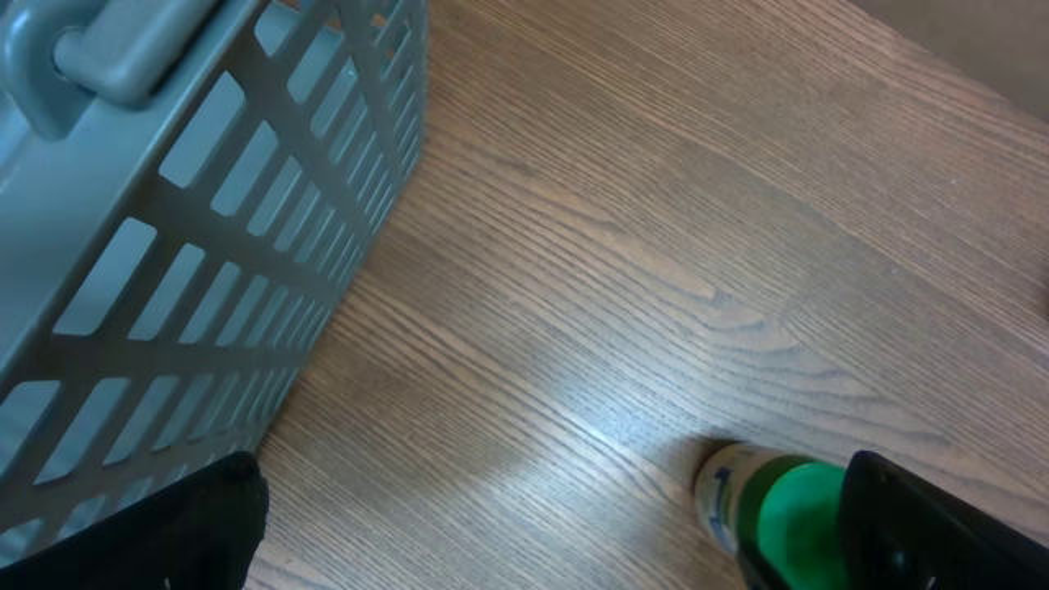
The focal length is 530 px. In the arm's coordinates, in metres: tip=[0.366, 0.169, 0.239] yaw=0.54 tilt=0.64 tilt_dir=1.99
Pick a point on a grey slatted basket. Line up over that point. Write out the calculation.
Grey slatted basket: at (194, 205)
Where the gripper would land: (491, 419)
Gap right in the picture: about -0.069 m
Gap up in the picture: about 0.054 m
Picture right, in the arm's axes = (cos(yaw), sin(yaw)) = (cos(0.54), sin(0.54)) = (0.858, 0.514)
Picture up, in the arm's axes = (-sin(yaw), cos(yaw)) = (-0.514, 0.858)
Move = gap right * picture right + gap up * picture up = -0.069 * (0.858, 0.514) + 0.054 * (-0.514, 0.858) = (-0.087, 0.011) m
Target = tip + move = (0.366, 0.169) + (-0.087, 0.011) = (0.279, 0.180) m
Length of the move = sqrt((-0.087)^2 + 0.011^2) = 0.088 m
Already lined up (within 0.02 m)? 0.088 >= 0.02, so no
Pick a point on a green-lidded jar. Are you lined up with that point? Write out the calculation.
Green-lidded jar: at (766, 490)
Where the gripper would land: (491, 419)
Gap right in the picture: about 0.134 m
Gap up in the picture: about -0.030 m
Picture right, in the arm's axes = (cos(yaw), sin(yaw)) = (cos(0.54), sin(0.54)) = (0.858, 0.514)
Picture up, in the arm's axes = (-sin(yaw), cos(yaw)) = (-0.514, 0.858)
Move = gap right * picture right + gap up * picture up = 0.134 * (0.858, 0.514) + (-0.030) * (-0.514, 0.858) = (0.130, 0.043) m
Target = tip + move = (0.366, 0.169) + (0.130, 0.043) = (0.496, 0.212) m
Length of the move = sqrt(0.130^2 + 0.043^2) = 0.137 m
Lined up (within 0.02 m)? 0.137 >= 0.02, so no
